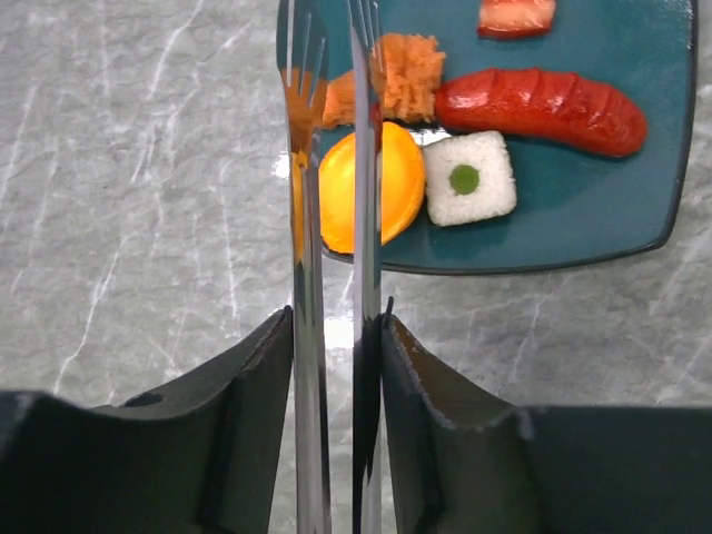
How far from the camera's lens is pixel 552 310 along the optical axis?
23.3 centimetres

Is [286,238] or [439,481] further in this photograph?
[286,238]

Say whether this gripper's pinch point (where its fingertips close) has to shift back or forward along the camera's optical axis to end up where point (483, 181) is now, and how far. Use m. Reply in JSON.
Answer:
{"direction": "forward", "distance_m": 0.054}

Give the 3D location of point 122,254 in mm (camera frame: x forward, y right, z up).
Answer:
(294, -158, 11)

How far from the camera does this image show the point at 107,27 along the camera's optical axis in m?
0.281

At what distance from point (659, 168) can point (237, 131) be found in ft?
0.738

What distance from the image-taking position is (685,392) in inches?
8.69

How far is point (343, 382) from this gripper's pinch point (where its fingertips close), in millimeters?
127

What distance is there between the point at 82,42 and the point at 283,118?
15.4 cm

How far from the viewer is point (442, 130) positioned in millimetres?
222

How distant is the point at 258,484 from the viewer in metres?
0.098

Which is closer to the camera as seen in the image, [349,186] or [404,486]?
[404,486]

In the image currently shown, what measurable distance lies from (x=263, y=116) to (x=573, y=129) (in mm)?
170

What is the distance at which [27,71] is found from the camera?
0.299m

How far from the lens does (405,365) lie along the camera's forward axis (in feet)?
0.313

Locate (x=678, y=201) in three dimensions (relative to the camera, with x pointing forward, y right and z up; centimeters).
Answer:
(19.4, 14.6, 3.1)

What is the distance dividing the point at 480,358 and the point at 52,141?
31.8 centimetres

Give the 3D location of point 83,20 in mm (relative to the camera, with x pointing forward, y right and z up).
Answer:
(285, -179, 165)

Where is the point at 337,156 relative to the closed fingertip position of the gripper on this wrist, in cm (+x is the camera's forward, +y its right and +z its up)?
(6.7, -0.2, 7.4)

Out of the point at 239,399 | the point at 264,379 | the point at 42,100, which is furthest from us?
the point at 42,100

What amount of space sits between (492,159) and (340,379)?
0.501 ft

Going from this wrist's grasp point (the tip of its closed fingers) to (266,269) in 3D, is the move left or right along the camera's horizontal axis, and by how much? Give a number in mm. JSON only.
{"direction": "left", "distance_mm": 49}

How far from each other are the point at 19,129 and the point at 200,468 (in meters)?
0.350

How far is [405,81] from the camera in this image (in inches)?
7.90

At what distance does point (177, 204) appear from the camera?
281mm

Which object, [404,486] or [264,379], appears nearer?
[404,486]

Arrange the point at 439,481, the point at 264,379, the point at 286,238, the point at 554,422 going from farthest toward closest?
the point at 286,238 > the point at 264,379 > the point at 439,481 > the point at 554,422
